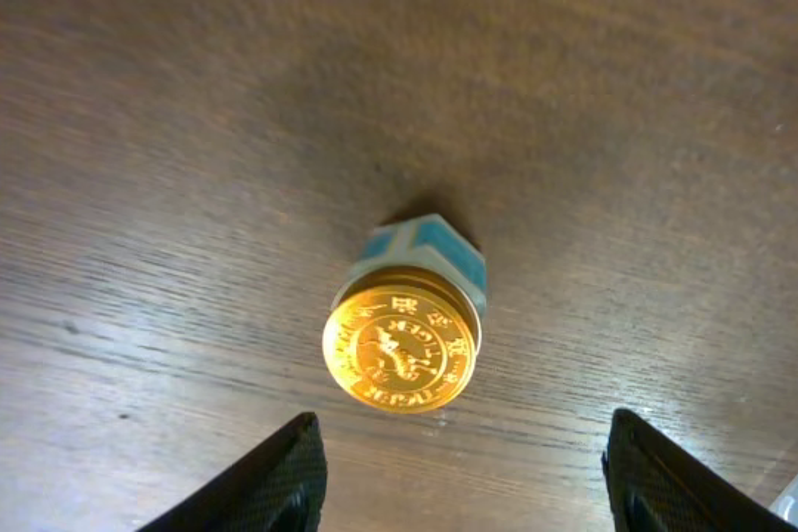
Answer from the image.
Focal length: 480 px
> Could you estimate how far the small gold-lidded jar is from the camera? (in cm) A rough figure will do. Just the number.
11
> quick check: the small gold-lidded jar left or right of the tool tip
left
